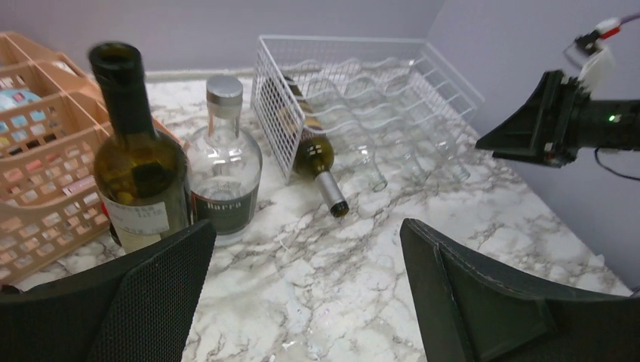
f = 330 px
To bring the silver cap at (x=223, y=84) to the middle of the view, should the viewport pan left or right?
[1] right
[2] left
[2]
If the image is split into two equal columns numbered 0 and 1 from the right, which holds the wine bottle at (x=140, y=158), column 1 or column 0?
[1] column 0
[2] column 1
[2]
